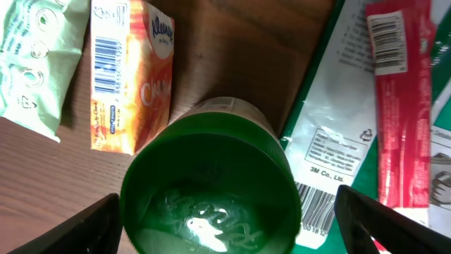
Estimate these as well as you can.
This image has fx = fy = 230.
<question>Shift needed to aim at the green package at (44,23), excluding any forward motion?
(A) right: 10.1cm, down: 7.0cm
(B) right: 10.1cm, up: 7.0cm
(C) left: 10.1cm, down: 7.0cm
(D) left: 10.1cm, up: 7.0cm</question>
<answer>(D) left: 10.1cm, up: 7.0cm</answer>
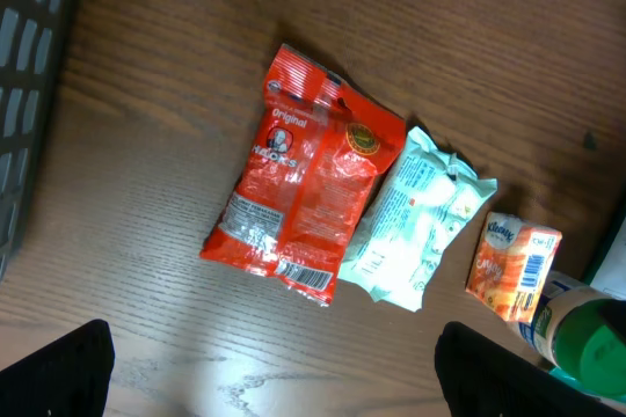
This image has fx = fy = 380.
<question>Shift needed to aim at the red snack bag at (329,140), excluding any forward motion?
(A) left: 4.1cm, up: 0.0cm
(B) right: 4.1cm, up: 0.0cm</question>
<answer>(B) right: 4.1cm, up: 0.0cm</answer>
